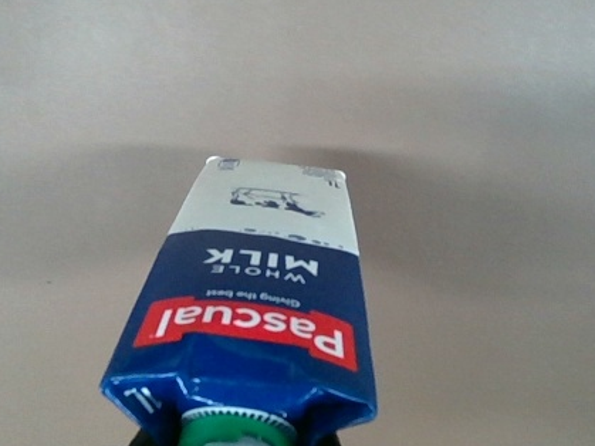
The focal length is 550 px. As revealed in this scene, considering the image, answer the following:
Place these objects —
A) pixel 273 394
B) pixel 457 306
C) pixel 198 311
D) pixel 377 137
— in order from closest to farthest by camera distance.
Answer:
pixel 273 394, pixel 198 311, pixel 377 137, pixel 457 306

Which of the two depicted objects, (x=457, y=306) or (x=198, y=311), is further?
(x=457, y=306)

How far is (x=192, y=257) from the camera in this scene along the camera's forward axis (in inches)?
6.77

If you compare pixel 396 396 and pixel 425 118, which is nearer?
pixel 425 118

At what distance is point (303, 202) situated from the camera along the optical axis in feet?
0.726

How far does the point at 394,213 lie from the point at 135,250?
211mm

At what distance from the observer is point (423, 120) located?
0.421m

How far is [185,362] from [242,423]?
1.9cm

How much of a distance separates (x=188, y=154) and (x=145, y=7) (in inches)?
4.28

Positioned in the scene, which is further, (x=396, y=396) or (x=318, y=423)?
(x=396, y=396)

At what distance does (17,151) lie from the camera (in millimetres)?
420

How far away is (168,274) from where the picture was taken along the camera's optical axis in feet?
0.535

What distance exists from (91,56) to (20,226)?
149 millimetres

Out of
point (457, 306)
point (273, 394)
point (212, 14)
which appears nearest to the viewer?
point (273, 394)

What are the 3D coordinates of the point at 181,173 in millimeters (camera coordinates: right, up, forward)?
(-91, 38, 428)

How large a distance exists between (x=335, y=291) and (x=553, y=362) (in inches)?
15.46

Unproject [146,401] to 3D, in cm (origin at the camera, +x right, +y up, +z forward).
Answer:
(-3.6, -4.3, 12.9)

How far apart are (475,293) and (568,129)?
0.146m

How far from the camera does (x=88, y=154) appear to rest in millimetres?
422

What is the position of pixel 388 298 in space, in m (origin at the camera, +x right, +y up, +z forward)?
(0.075, -0.064, 0.461)

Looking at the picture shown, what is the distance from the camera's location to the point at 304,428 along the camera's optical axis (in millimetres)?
131

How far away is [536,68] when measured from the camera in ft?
1.357

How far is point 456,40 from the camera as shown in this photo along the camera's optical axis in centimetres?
40.7
